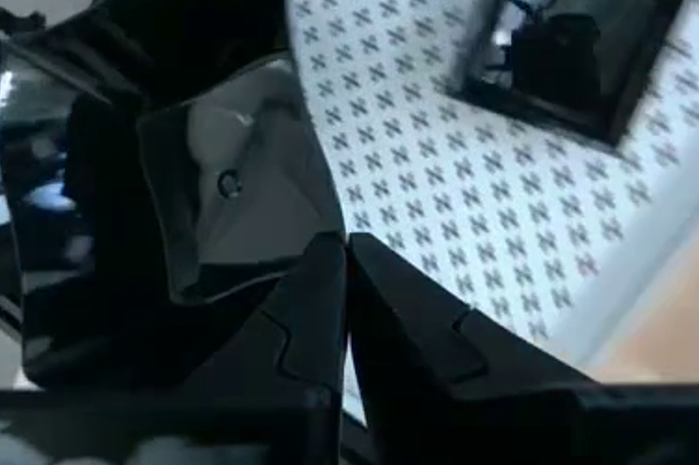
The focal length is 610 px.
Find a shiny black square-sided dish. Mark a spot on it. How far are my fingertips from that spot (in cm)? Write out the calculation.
Where the fingertips would meet: at (360, 264), depth ≈ 10.9 cm
Shiny black square-sided dish: at (582, 0), depth ≈ 20.1 cm
Forward = object depth − fingertip depth = 20.1 − 10.9 = 9.2 cm
Right of the fingertips ≈ 8.3 cm
Down from the fingertips ≈ -7.2 cm
Total distance = √(forward² + right² + down²) = √(9.2² + 8.3² + (-7.2)²) = 14.3 cm
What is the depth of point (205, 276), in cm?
14.0
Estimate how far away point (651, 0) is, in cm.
19.2
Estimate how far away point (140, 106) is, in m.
0.15
